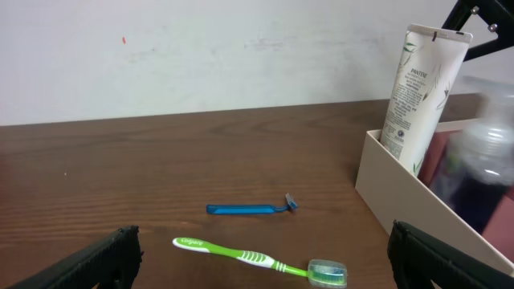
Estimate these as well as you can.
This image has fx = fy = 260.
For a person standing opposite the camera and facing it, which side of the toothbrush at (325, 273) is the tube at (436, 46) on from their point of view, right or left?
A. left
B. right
A
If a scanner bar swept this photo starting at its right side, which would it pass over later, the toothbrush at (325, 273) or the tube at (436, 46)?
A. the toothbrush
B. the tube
A
